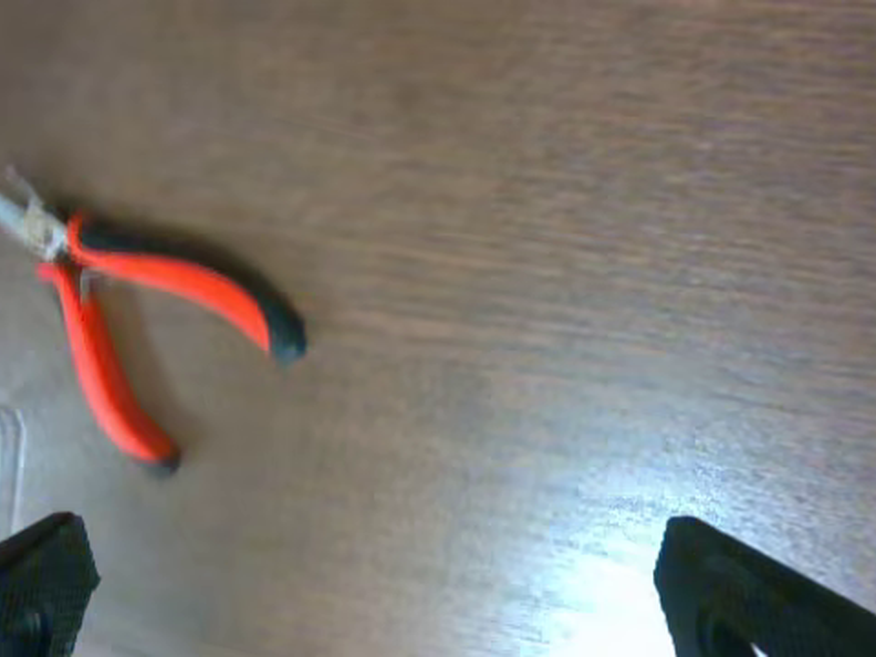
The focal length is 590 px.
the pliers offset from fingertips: 9.0 cm left / 1.8 cm up / 10.4 cm forward
